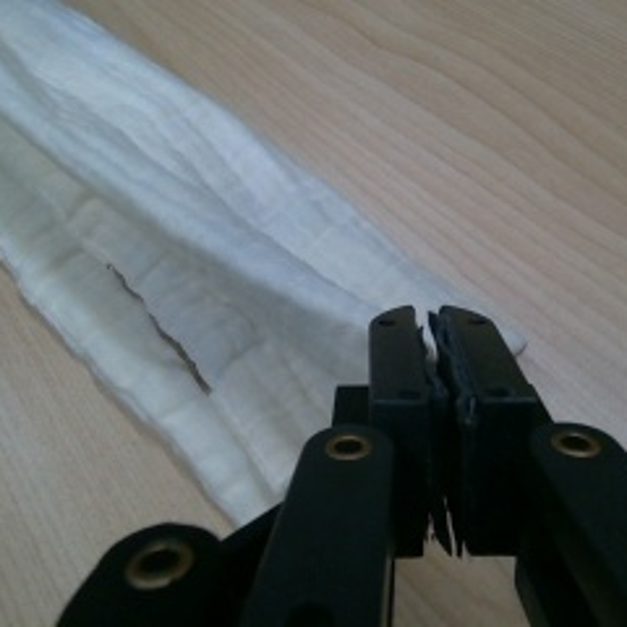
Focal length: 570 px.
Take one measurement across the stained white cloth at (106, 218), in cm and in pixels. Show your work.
True size ≈ 8.8 cm
Edge pixels: (25, 296), (220, 111)
Size in the image = √((220 − 25)² + (296 − 111)²) = 269 px
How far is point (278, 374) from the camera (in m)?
0.155
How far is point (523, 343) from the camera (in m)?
0.157
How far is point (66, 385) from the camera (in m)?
0.157
